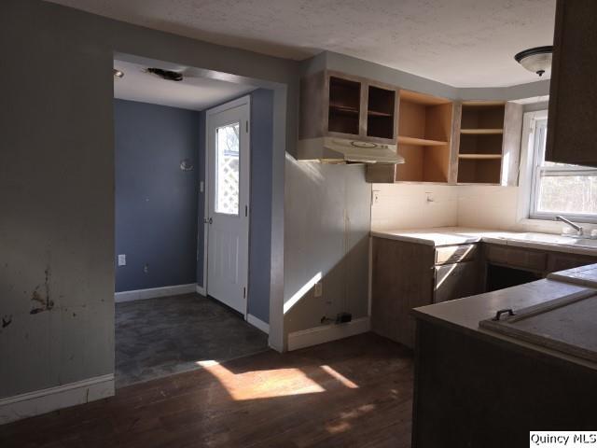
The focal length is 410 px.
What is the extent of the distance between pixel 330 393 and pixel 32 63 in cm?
257

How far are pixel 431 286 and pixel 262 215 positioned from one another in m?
1.56

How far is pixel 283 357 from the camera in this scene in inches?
124

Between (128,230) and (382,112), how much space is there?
297 centimetres

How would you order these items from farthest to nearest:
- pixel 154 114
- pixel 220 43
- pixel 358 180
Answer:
pixel 154 114
pixel 358 180
pixel 220 43

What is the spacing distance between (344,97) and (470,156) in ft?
4.65

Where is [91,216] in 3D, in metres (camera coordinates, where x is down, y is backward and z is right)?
(-0.05, -2.41, -1.22)

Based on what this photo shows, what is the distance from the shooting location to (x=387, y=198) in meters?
3.79

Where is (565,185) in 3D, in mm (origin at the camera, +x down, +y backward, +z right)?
(-346, -3664, 2390)

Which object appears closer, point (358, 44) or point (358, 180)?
point (358, 44)

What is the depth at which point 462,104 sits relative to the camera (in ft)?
12.5

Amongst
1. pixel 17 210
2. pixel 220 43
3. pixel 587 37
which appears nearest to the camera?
pixel 587 37

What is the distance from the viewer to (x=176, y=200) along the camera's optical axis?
189 inches

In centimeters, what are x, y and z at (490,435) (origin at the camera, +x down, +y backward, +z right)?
(68, -132, 62)

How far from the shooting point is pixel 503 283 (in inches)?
142

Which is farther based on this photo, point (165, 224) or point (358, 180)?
point (165, 224)

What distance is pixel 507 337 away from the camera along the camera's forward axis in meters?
1.24

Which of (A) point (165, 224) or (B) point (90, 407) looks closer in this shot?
(B) point (90, 407)

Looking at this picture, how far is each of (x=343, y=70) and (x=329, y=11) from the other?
2.52ft

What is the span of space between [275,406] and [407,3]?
2.37 meters

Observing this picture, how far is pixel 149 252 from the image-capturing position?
465 cm

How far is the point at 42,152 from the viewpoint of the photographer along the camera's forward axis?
2248mm

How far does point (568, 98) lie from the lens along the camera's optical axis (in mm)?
1044
